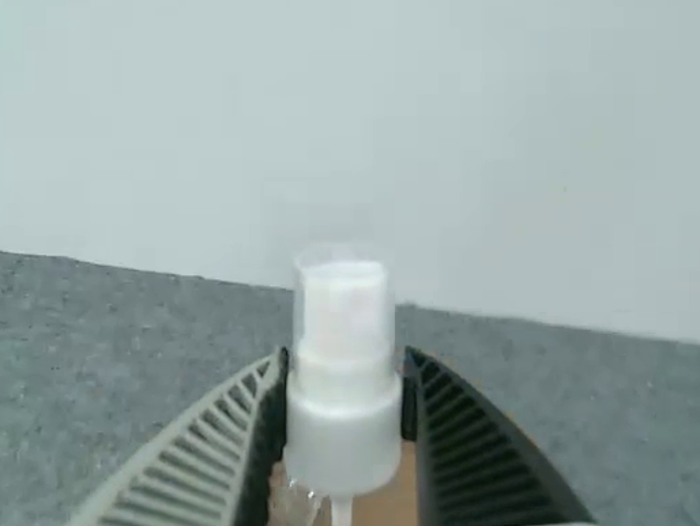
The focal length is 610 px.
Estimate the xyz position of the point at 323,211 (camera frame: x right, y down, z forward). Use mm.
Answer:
(-22, -42, 510)

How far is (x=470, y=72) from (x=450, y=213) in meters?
0.124

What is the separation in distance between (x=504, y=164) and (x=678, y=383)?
0.226 meters

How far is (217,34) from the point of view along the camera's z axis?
0.416 m

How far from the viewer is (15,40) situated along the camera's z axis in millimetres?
405

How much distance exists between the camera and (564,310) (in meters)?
0.598

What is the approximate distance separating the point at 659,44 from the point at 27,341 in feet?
1.597

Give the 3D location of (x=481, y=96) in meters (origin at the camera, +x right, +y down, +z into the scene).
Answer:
(0.101, -0.128, 0.469)

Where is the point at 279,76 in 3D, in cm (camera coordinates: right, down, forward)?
(-4.9, -13.1, 43.8)

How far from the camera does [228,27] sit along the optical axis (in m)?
0.415

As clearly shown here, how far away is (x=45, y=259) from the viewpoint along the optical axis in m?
0.481

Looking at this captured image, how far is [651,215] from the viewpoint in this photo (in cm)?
53.8

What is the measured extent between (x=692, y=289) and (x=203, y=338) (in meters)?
0.463

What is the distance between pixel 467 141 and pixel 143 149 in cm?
24.8

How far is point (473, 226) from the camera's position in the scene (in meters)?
0.542

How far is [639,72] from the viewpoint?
1.489 feet

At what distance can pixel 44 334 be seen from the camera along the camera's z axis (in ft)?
1.401

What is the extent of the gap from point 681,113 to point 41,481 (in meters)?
0.510
